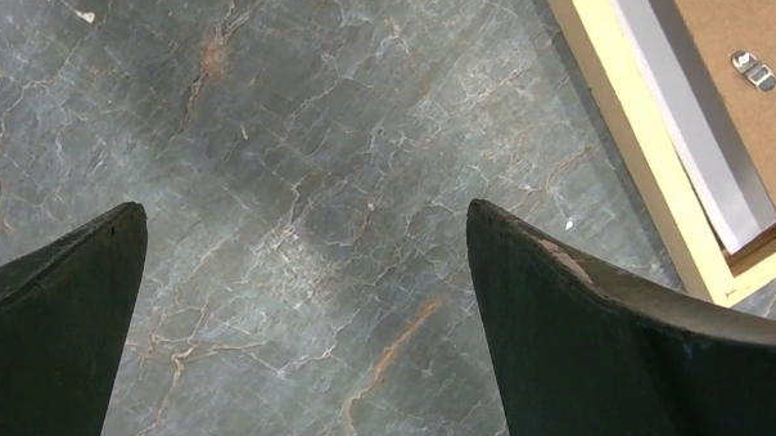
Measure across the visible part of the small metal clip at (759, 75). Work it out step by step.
Real size ≈ 2.3 cm
Opposite edges: (734, 53), (773, 87)
Apparent size = √((773 − 734)² + (87 − 53)²) = 52 px
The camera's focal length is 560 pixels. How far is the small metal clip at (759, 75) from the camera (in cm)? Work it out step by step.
Depth = focal length × real size ÷ apparent size = 560 × 2.3 ÷ 52 = 24.8 cm
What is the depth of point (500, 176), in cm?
27.9
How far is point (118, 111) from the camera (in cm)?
25.1
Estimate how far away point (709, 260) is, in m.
0.279
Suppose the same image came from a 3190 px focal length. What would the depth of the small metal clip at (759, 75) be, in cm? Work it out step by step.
Depth = focal length × real size ÷ apparent size = 3190 × 2.3 ÷ 52 = 141.1 cm
